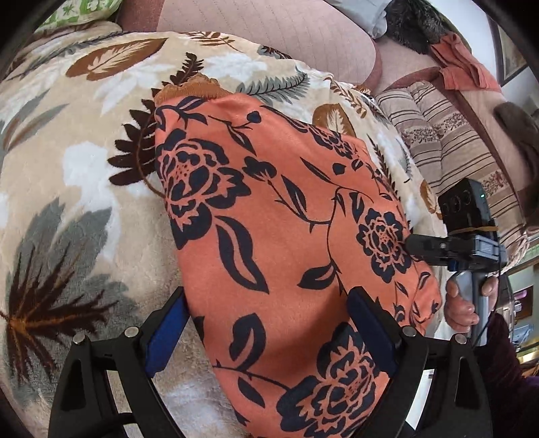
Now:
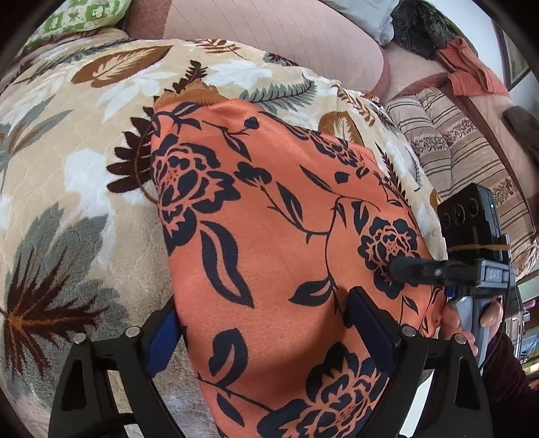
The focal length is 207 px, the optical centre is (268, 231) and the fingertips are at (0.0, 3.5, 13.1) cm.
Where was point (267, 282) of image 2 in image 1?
[278, 269]
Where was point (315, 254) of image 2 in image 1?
[319, 242]
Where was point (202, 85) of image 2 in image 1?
[204, 79]
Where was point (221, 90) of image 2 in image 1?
[221, 84]
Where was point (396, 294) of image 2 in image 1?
[389, 279]
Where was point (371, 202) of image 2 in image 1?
[366, 194]
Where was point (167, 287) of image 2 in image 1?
[175, 278]
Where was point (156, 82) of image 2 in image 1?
[154, 75]
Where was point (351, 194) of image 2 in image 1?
[348, 185]
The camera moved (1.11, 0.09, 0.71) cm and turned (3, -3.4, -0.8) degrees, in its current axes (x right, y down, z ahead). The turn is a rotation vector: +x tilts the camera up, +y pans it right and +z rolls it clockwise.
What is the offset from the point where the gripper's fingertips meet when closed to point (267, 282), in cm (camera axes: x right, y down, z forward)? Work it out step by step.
Match in image 1: (278, 269)
Lens distortion: small
Without the rotation = (278, 269) rotated by (-3, 3.4, 0.8) degrees = (290, 281)
Disparity in x = 290 - 267 = 23 px
Pixels from centre = 290 - 268 = 22 px
Depth = (focal length · move right - pixels from centre · move ahead) / disparity = (207 · 1.11 - 22 · 0.71) / 23 = (229.77 - 15.62) / 23 = 214.15 / 23 = 9.3 cm
Right of the camera = (x - centre x) · depth / focal length = (267 - 268) · 9.3 / 207 = 0.0 cm
Down from the camera = (y - centre y) · depth / focal length = (282 - 231) · 9.3 / 207 = 2.3 cm
Offset = (right, down, depth) - fingertips = (0.0, 2.3, 9.3) - (0.0, 3.5, 13.1) = (0.0, -1.2, -3.8) cm
Is that point where the fingertips would close? no
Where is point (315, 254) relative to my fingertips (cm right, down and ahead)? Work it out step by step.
Match in image 1: (319, 242)
Lens distortion: small
Without the rotation = (319, 242) rotated by (-3, 3.4, 0.8) degrees = (332, 254)
Disparity in x = 332 - 315 = 17 px
Pixels from centre = 332 - 268 = 64 px
Depth = (focal length · move right - pixels from centre · move ahead) / disparity = (207 · 1.11 - 64 · 0.71) / 17 = (229.77 - 45.44) / 17 = 184.33 / 17 = 10.8 cm
Right of the camera = (x - centre x) · depth / focal length = (315 - 268) · 10.8 / 207 = 2.5 cm
Down from the camera = (y - centre y) · depth / focal length = (254 - 231) · 10.8 / 207 = 1.2 cm
Offset = (right, down, depth) - fingertips = (2.5, 1.2, 10.8) - (0.0, 3.5, 13.1) = (2.5, -2.3, -2.3) cm
Is that point where the fingertips would close? no
